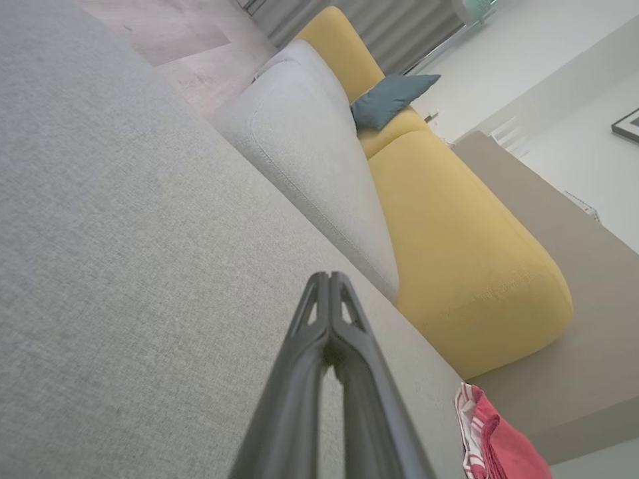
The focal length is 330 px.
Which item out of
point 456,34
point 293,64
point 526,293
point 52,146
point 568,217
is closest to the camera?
point 52,146

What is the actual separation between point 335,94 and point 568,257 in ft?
4.452

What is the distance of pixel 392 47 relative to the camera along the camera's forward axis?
132.59 inches

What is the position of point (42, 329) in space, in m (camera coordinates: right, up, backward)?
(-0.125, -0.041, -0.144)

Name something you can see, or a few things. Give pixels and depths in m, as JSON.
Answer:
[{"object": "garment", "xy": [514, 448], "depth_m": 0.431}]

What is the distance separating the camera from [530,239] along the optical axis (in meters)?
0.802

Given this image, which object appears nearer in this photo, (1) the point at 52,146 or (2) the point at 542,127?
(1) the point at 52,146

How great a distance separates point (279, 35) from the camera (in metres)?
3.299

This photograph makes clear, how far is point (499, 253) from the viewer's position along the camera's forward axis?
770 mm

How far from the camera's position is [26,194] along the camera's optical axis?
171 millimetres

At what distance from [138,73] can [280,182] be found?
0.301 meters

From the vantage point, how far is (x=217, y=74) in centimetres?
158.5

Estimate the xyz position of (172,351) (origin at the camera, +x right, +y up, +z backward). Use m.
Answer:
(-0.085, -0.065, -0.185)

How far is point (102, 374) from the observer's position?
15.3 centimetres

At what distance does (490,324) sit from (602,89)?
1782 millimetres

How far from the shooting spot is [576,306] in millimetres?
865

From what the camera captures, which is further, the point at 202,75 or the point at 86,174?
the point at 202,75

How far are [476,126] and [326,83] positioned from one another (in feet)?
2.879
